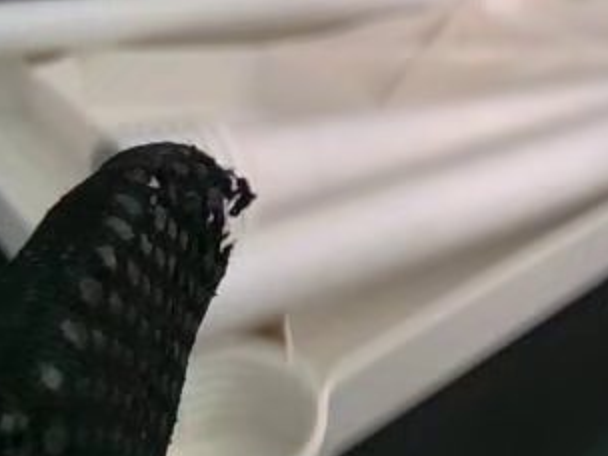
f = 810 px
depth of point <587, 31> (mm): 483
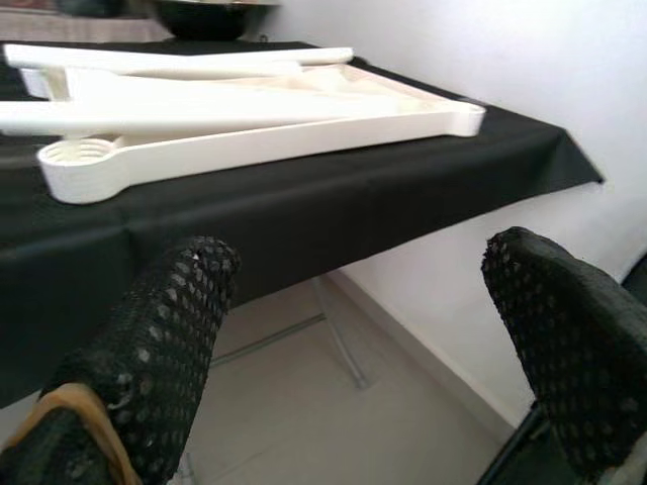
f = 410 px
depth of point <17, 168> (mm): 361
